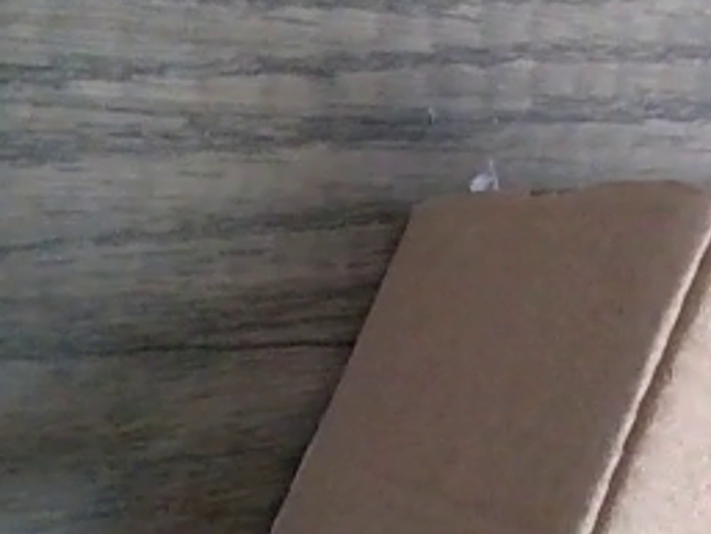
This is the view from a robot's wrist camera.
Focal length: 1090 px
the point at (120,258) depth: 13.3 cm.
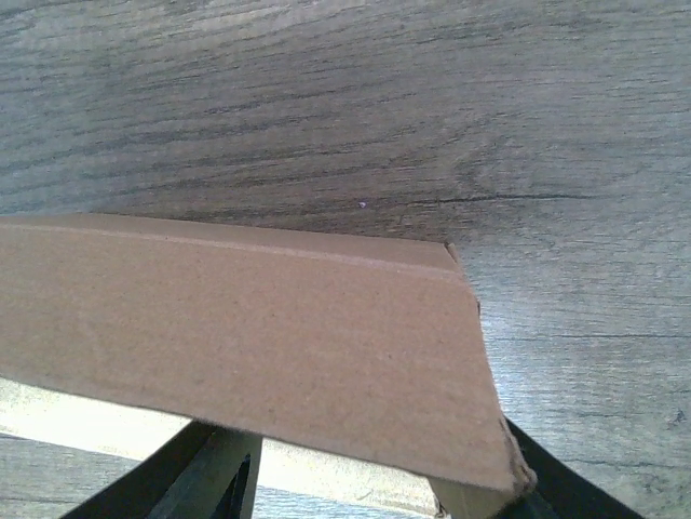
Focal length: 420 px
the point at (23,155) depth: 21.1 cm.
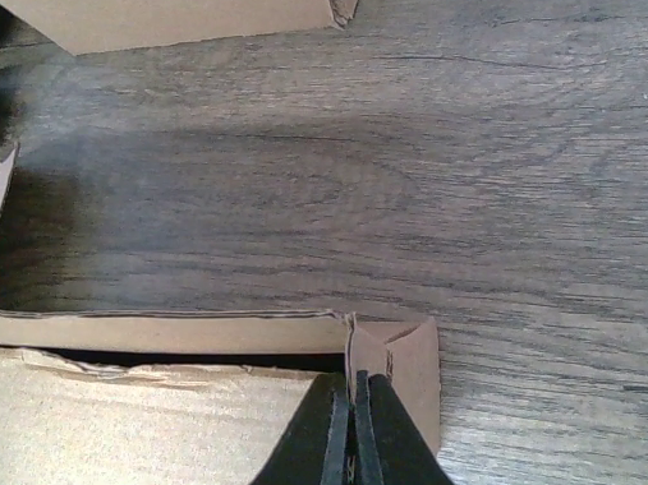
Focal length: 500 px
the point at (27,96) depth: 32.1 cm.
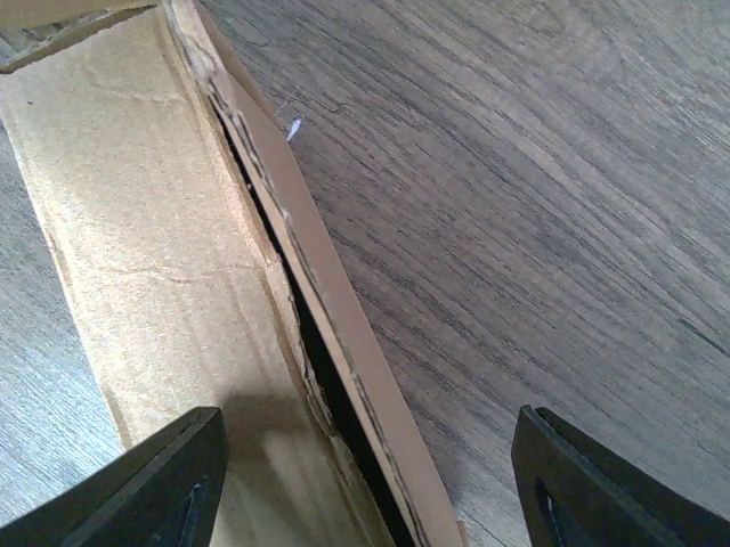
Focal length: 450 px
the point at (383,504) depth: 9.3 cm.
